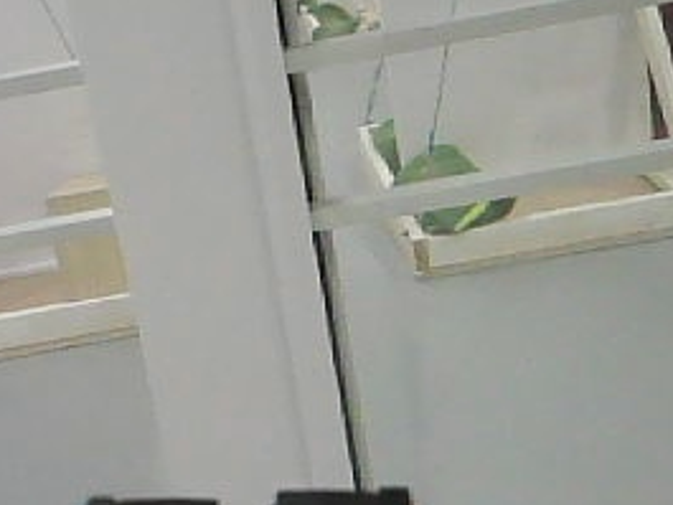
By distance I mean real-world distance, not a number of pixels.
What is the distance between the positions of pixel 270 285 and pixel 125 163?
0.249ft

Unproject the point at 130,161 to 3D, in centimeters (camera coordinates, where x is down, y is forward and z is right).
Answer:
(-3.5, 48.7, -8.0)

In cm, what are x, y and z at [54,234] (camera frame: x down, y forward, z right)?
(-0.7, 51.0, -11.5)

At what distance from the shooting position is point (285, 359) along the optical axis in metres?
0.517

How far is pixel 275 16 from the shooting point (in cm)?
47.9

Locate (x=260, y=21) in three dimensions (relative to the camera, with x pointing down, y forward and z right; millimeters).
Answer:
(-87, 476, -29)

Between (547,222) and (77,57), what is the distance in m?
0.204

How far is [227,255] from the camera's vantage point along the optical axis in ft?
1.647

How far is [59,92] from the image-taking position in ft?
1.618

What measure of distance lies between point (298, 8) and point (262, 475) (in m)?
0.195

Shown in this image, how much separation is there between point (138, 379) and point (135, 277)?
0.251ft

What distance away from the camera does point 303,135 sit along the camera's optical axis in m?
0.502

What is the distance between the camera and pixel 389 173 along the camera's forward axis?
51.5 cm

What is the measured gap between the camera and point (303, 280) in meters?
0.508

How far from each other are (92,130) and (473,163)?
153 mm

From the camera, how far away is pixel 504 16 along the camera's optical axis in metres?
0.501

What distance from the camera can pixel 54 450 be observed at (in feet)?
1.987

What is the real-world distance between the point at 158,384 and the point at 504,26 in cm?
19.9
